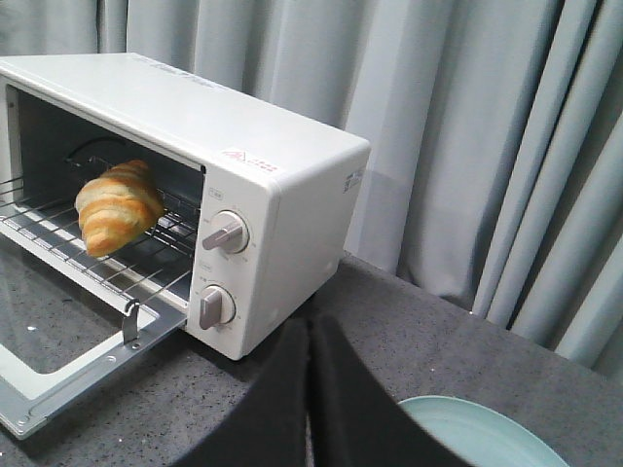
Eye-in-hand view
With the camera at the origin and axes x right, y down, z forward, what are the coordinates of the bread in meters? -0.191, -0.019, 0.468
